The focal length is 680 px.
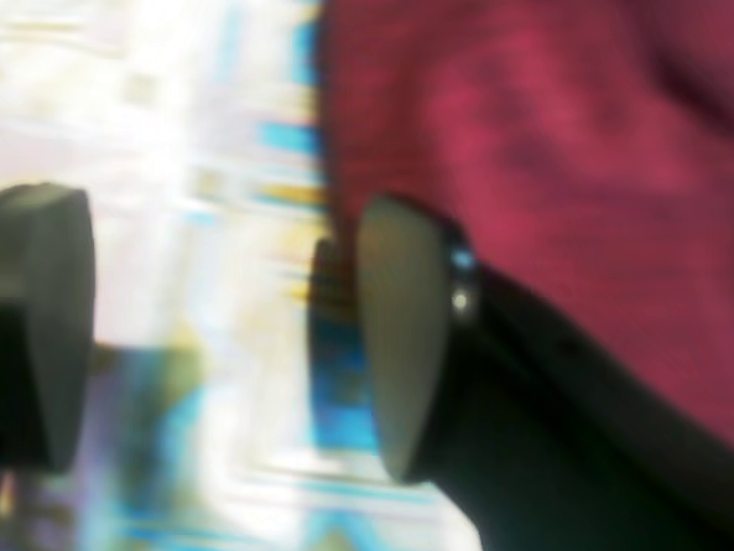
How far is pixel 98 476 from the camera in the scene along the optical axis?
0.415 ft

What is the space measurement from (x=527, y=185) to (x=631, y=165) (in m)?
0.024

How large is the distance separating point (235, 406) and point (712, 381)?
0.101 m

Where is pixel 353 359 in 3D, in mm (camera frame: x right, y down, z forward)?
(-4, 18, 149)

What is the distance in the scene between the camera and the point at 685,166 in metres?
0.164

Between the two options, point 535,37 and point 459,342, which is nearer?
point 459,342

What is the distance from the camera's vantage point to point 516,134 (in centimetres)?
15.0

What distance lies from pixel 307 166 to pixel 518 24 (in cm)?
5.3

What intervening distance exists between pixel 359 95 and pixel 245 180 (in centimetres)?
3.1

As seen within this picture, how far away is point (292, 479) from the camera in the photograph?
14.1 centimetres

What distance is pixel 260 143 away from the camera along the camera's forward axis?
0.145 meters

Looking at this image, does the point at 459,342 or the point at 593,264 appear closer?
the point at 459,342

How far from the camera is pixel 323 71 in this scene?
15.2cm

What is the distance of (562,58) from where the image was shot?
0.510ft

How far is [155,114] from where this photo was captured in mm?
137

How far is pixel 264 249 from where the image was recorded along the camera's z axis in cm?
14.3

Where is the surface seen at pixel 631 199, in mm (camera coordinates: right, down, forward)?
(53, -16, 157)

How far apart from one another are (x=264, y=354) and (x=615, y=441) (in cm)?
8.6

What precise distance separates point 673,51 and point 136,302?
0.126 metres

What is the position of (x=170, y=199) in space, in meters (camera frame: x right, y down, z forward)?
(-0.041, -0.016, 0.136)
